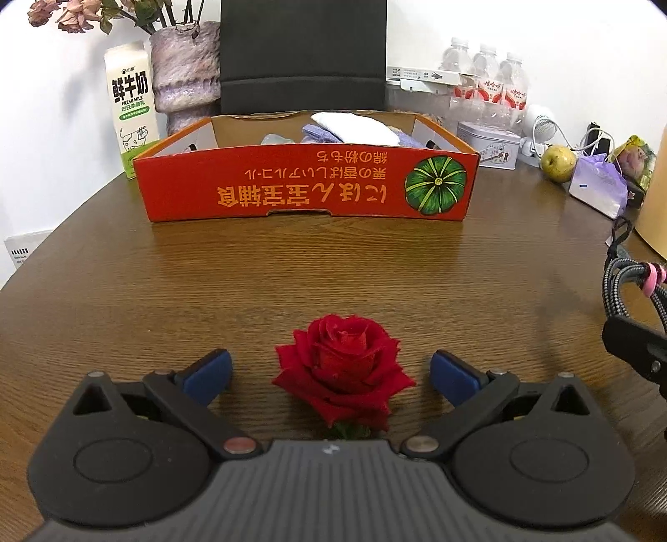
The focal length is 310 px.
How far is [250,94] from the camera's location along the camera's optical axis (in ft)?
1.337

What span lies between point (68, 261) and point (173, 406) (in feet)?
0.931

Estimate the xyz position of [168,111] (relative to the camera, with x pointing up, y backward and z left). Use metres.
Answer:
(0.269, -0.400, 0.264)

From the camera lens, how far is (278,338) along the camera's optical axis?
174 mm

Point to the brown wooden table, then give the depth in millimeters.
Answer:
(334,267), 226 millimeters

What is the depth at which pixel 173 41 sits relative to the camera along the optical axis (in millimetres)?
323

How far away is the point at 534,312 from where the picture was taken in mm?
189

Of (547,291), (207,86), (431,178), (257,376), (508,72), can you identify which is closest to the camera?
(257,376)

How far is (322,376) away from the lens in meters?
0.119

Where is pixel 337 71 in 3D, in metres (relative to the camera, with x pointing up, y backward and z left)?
(0.307, -0.389, -0.007)

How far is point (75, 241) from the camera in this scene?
0.266m

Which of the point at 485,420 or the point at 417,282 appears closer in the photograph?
the point at 485,420

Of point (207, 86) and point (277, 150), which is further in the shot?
point (207, 86)

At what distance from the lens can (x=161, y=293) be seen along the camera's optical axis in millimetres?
201

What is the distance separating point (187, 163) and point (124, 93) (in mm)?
278

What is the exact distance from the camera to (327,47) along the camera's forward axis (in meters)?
0.367

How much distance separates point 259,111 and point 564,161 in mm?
518

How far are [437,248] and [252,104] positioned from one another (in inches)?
14.35
